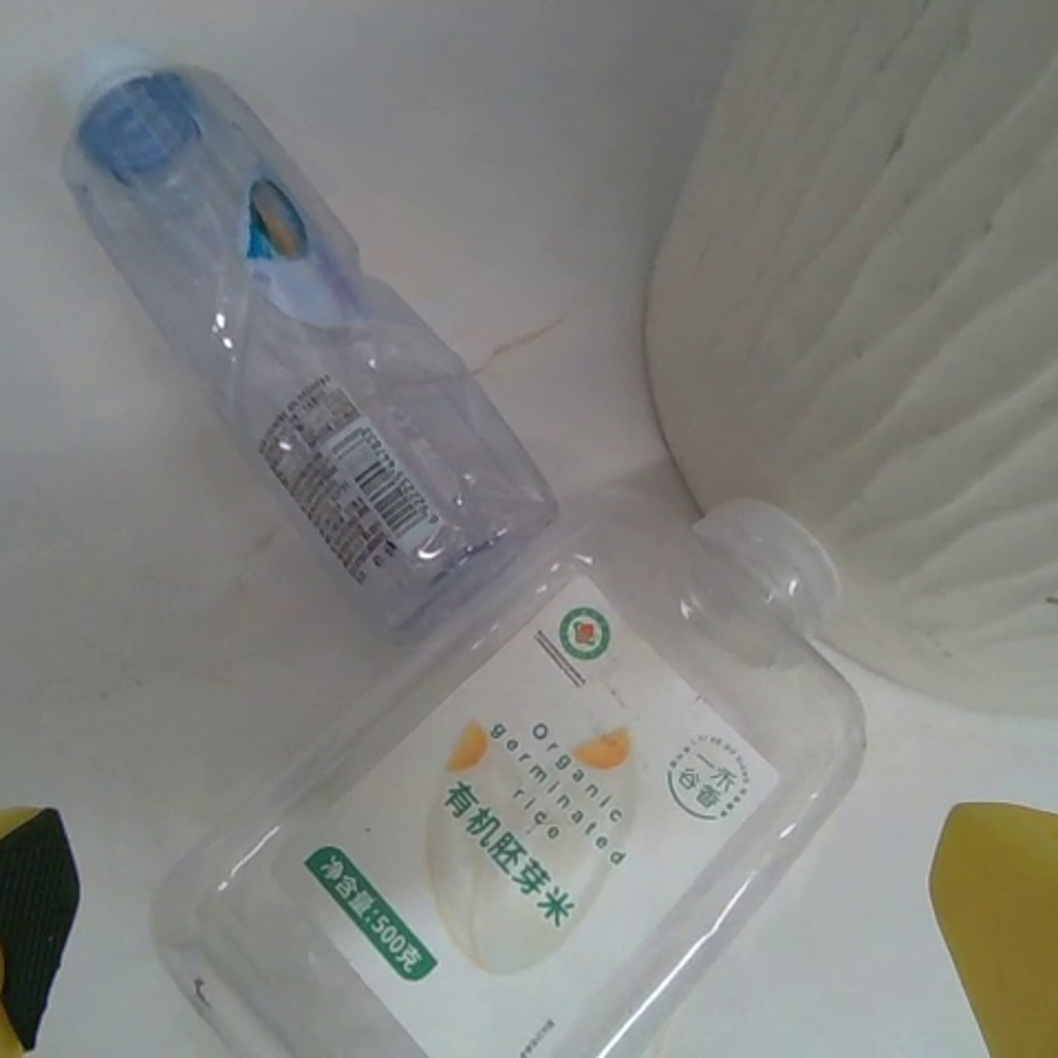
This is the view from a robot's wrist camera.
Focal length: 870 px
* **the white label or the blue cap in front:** white label
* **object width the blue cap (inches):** 1.3
